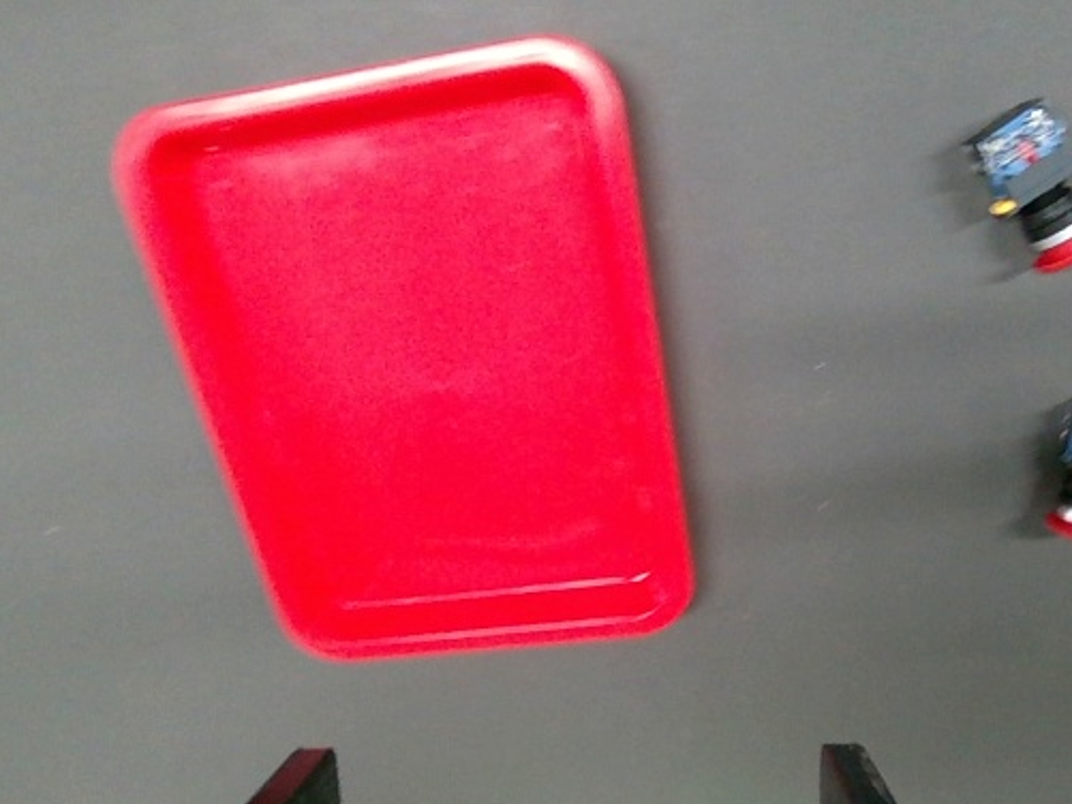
What's the actual width across the tray?
Answer: 0.270 m
